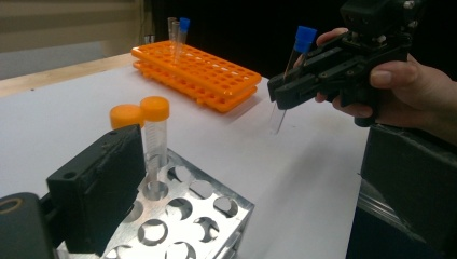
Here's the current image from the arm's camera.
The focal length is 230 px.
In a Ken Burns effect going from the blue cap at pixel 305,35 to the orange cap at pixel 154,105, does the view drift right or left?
Left
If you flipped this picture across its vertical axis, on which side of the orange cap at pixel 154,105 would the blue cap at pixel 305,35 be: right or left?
Left
